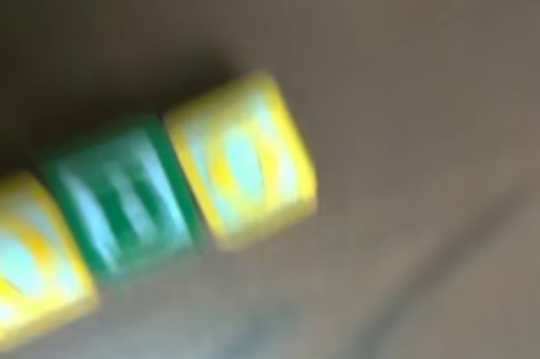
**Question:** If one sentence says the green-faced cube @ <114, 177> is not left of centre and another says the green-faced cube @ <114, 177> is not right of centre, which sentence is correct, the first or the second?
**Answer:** The second

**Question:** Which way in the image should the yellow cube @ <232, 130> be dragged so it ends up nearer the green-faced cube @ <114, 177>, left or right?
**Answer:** Left

